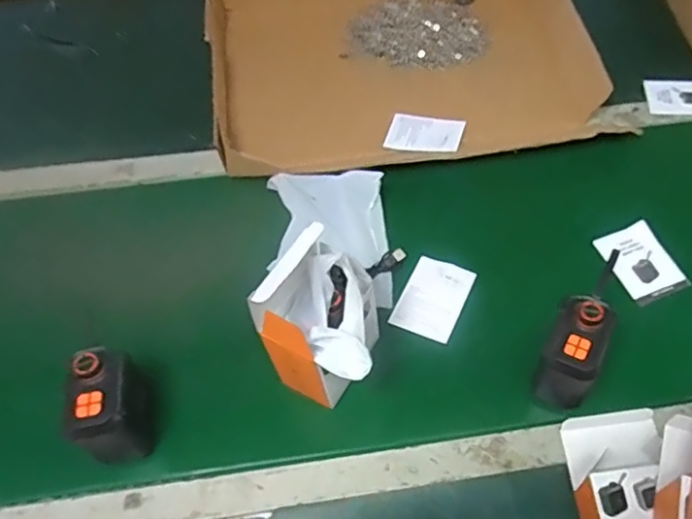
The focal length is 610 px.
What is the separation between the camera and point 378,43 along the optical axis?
906mm

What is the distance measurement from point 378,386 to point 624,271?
1.023 ft

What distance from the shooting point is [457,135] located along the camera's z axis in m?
0.796

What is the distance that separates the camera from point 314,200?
2.400 feet

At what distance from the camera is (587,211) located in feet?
2.379

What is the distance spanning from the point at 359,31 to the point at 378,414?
0.555m

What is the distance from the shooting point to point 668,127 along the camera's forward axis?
31.19 inches

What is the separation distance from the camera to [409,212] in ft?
2.402

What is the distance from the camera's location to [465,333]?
2.174 ft

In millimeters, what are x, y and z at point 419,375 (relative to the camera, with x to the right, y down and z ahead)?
(82, 128, 659)

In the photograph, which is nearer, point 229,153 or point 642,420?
point 642,420

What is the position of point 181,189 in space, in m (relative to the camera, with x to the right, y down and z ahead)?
(-0.202, -0.086, 0.808)

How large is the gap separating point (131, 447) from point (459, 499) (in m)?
0.340

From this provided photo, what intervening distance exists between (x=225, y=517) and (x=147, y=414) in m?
0.149

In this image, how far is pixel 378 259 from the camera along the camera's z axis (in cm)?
71.1

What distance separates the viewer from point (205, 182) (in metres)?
0.801

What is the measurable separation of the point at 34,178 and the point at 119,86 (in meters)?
0.204

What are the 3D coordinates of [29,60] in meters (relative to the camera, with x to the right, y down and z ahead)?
(-0.439, -0.277, 0.944)

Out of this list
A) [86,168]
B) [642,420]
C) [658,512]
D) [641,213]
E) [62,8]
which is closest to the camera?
[658,512]

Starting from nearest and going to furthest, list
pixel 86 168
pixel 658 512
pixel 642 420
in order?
pixel 658 512 < pixel 642 420 < pixel 86 168

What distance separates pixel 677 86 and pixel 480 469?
2.023 feet

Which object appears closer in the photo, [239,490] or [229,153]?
[239,490]

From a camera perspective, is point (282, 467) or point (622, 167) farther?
point (622, 167)
